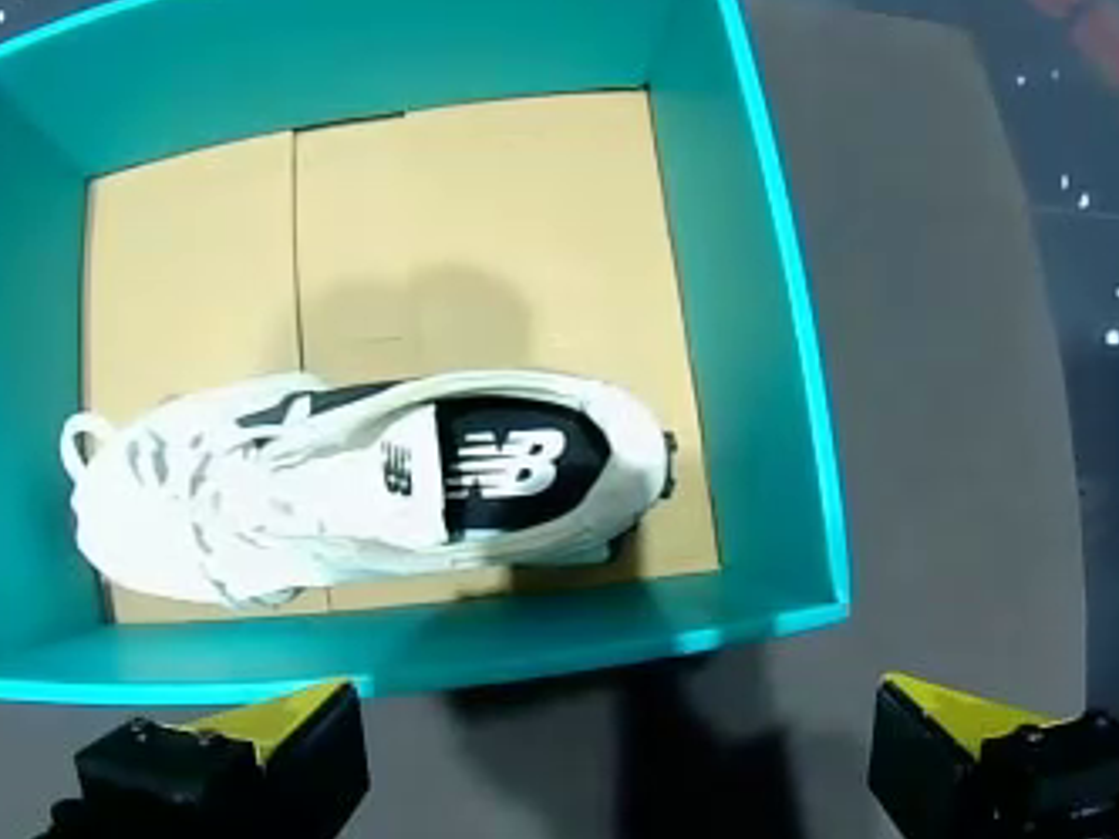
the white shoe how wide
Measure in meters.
Around 0.078 m.
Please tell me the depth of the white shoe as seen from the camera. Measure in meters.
Around 0.262 m.
